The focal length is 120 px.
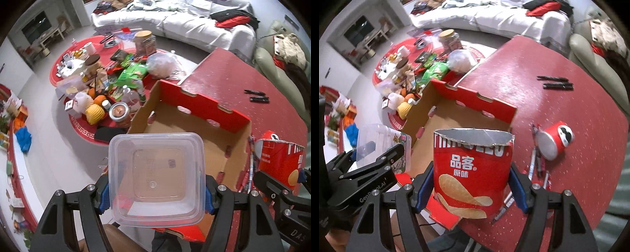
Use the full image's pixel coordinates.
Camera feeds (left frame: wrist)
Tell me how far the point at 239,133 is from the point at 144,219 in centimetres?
29.9

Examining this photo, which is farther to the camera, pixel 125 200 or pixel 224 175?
pixel 224 175

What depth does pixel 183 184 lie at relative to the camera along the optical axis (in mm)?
86

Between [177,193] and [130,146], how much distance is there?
0.052 m

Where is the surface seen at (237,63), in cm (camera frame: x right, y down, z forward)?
(38.7, -33.0, 40.1)

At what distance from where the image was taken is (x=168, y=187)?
8.7 centimetres

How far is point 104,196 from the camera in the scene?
7.3 cm

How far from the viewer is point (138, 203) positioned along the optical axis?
8.3cm

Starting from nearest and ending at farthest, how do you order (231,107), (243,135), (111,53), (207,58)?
(243,135) < (231,107) < (207,58) < (111,53)

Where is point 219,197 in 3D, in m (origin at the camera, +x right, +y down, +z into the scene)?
(0.046, 0.047, 0.070)

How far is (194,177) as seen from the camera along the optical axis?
8.5cm

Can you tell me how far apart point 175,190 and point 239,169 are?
0.191m

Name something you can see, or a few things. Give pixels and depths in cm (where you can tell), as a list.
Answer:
- clear plastic container [156,180]
- cardboard box [202,108]: 27.6 cm

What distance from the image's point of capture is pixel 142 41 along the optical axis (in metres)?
0.545

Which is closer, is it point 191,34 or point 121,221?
point 121,221

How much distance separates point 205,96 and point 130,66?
432 mm

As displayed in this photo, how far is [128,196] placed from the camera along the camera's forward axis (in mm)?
82

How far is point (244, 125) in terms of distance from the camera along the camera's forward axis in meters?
0.239
